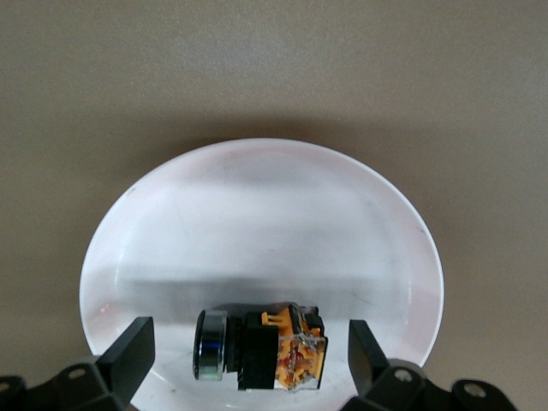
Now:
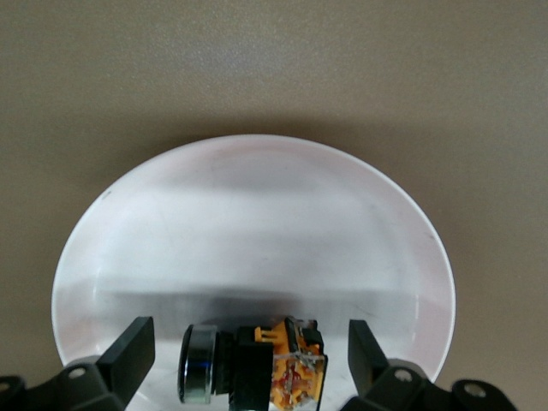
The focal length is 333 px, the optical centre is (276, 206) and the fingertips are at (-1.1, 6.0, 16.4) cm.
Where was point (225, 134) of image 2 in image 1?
[236, 137]
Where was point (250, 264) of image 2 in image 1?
[257, 254]
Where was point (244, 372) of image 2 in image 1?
[252, 352]
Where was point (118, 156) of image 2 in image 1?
[139, 156]
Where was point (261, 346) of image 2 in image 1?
[268, 329]
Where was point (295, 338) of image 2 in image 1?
[298, 322]
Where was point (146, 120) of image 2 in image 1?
[165, 124]
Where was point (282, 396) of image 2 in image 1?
[287, 374]
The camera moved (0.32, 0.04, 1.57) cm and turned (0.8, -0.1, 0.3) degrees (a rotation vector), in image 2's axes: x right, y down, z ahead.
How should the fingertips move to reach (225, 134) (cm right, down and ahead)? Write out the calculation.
Match in image 1: (236, 137)
Lens distortion: small
Without the rotation = (236, 137) rotated by (-0.8, 0.1, -0.3) degrees = (236, 142)
Disparity in x = 236 - 225 = 11 px
Pixels from centre = 236 - 276 = -40 px
Depth = (focal length × move right - pixels from centre × move ahead) / disparity = (333 × 0.32 - (-40) × 1.57) / 11 = (106.56 - (-62.8)) / 11 = 169.36 / 11 = 15.4 cm
Right of the camera = (x - centre x) × depth / focal length = (225 - 276) × 15.4 / 333 = -2.4 cm
Down from the camera = (y - centre y) × depth / focal length = (134 - 206) × 15.4 / 333 = -3.3 cm
Offset = (right, down, depth) - fingertips = (-2.4, -3.3, 15.4) - (-1.1, 6.0, 16.4) = (-1.3, -9.3, -1.0) cm
Between the fingers? no
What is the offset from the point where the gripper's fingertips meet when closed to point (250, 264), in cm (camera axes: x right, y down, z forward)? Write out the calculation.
Match in image 1: (257, 254)
Lens distortion: small
Without the rotation = (257, 254) rotated by (-0.8, 0.1, -0.3) degrees = (258, 259)
Disparity in x = 258 - 250 = 8 px, too small to triangulate
Estimated depth ≈ 16.4 cm
Right of the camera = (x - centre x) × depth / focal length = (250 - 276) × 16.4 / 333 = -1.3 cm
Down from the camera = (y - centre y) × depth / focal length = (264 - 206) × 16.4 / 333 = 2.9 cm
Offset = (right, down, depth) - fingertips = (-1.3, 2.9, 16.4) - (-1.1, 6.0, 16.4) = (-0.2, -3.1, 0.0) cm
Between the fingers? no
